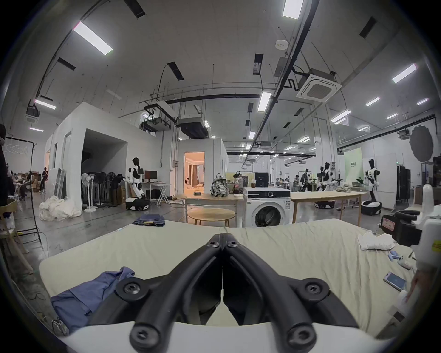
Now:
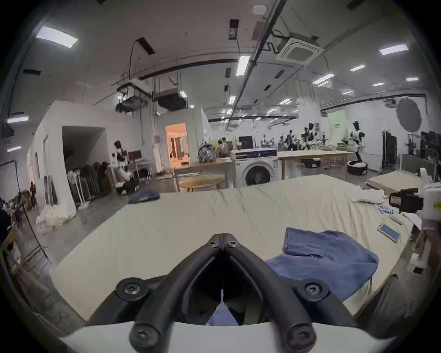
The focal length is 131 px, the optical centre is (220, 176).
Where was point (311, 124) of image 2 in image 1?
[327, 163]
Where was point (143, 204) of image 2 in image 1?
[147, 227]
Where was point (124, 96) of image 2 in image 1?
[150, 115]
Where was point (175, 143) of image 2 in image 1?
[192, 170]
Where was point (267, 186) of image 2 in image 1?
[274, 229]
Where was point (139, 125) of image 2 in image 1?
[160, 146]
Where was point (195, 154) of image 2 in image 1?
[209, 184]
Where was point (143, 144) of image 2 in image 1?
[160, 166]
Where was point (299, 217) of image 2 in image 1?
[302, 267]
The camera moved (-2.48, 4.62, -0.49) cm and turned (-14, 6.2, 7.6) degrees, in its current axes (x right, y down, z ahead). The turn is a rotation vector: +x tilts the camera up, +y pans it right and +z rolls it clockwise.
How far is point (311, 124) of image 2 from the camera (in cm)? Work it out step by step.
Match in image 1: (327, 163)
Lens distortion: too large to triangulate
Depth: about 361.8 cm
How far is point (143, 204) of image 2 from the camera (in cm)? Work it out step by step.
Match in image 1: (147, 227)
Lens distortion: too large to triangulate
Depth: about 90.2 cm
